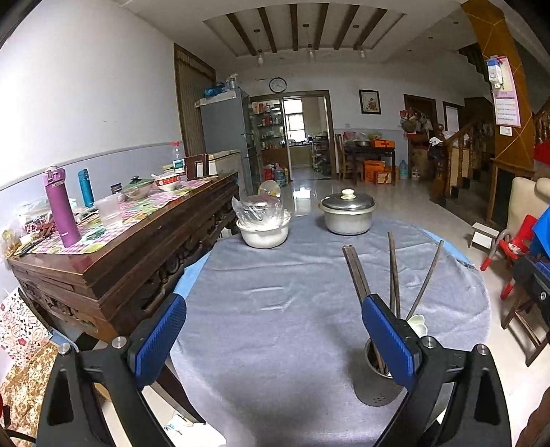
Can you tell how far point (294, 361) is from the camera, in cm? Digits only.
31.4
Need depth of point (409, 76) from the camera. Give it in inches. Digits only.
141.2
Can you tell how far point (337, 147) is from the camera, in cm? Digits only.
454.9
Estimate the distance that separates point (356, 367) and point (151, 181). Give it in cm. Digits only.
95.2
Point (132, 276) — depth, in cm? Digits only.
39.0
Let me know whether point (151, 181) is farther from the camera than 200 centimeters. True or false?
false
